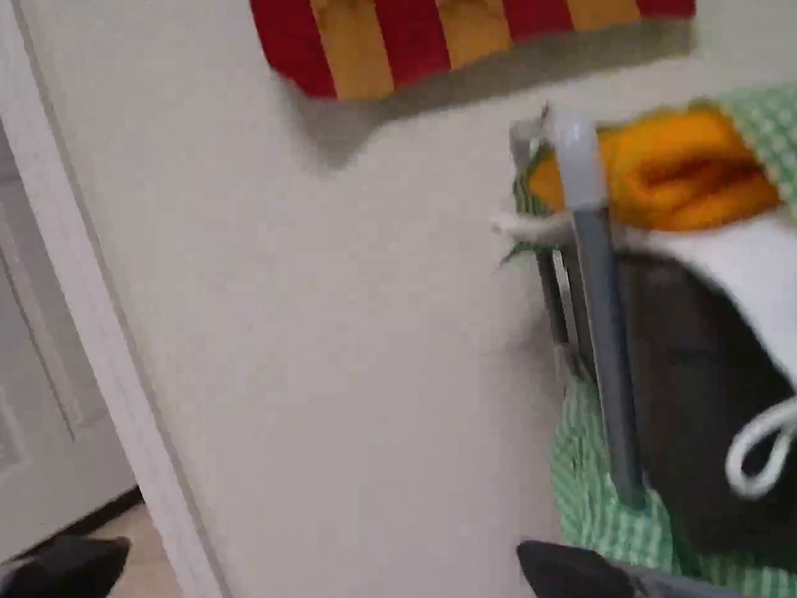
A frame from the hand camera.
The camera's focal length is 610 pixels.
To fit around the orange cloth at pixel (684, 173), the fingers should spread 4.7 cm.
